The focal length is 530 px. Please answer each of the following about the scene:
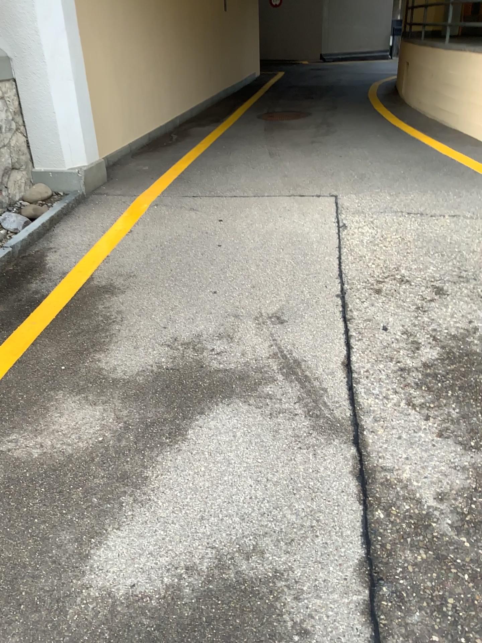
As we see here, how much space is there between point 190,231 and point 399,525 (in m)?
2.67

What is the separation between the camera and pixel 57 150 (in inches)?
177

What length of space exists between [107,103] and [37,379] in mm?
3237

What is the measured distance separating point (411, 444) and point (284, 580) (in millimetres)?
729

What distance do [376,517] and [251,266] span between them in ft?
6.31

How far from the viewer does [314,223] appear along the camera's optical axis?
12.8 ft

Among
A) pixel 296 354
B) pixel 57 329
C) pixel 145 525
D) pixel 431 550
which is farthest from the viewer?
pixel 57 329

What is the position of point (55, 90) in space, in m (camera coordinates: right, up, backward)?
(-1.50, 1.82, -4.32)

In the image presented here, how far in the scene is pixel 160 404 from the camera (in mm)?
2275

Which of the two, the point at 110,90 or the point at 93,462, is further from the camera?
the point at 110,90

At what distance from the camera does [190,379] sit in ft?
7.92

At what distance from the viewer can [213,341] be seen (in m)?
2.67

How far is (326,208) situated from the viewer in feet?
13.5

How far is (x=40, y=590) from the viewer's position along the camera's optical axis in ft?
5.21

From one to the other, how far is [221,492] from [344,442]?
52 centimetres

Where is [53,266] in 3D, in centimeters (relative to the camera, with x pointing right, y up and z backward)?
(-123, 32, -351)

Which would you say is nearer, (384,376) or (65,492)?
(65,492)

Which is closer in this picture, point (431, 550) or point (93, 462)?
point (431, 550)

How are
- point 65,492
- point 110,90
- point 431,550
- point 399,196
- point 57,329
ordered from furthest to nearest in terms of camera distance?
point 110,90, point 399,196, point 57,329, point 65,492, point 431,550

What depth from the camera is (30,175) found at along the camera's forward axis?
447cm

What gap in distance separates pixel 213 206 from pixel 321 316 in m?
1.83

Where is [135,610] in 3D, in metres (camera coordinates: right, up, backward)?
(-0.30, -0.85, -1.52)

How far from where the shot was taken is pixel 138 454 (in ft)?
6.66
